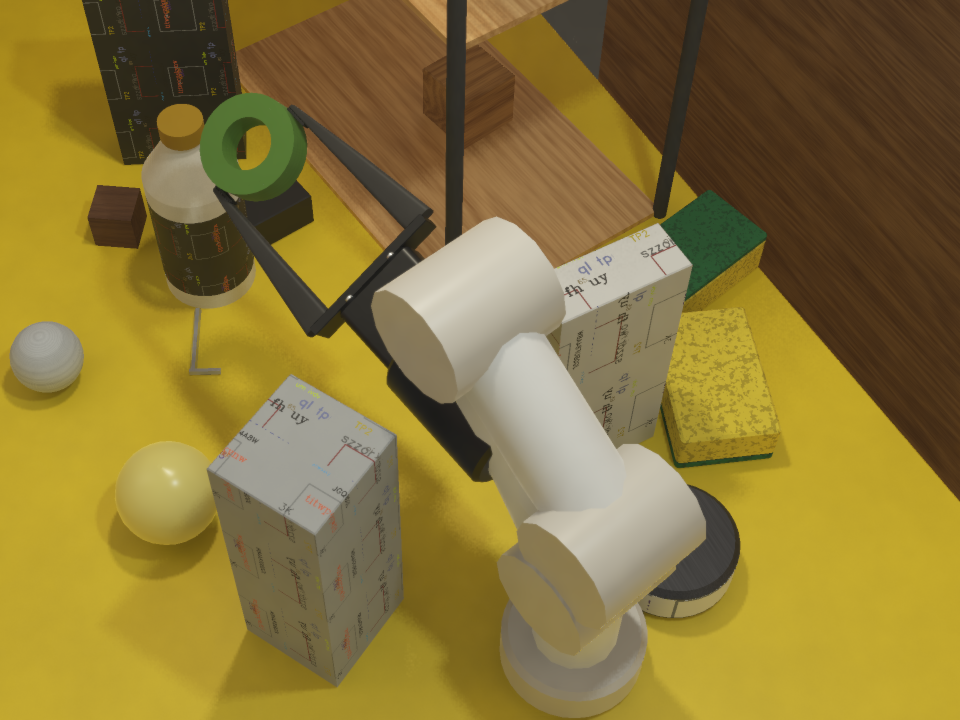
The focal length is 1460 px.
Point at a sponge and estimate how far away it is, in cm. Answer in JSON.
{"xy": [717, 392], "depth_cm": 99.3}
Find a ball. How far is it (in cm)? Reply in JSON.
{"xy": [165, 493], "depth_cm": 90.8}
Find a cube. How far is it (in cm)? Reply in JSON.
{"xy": [480, 94], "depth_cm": 112.1}
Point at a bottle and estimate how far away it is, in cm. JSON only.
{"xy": [193, 217], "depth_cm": 98.4}
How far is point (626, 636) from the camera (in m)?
0.890
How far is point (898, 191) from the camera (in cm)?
137.3
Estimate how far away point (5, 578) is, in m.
0.940
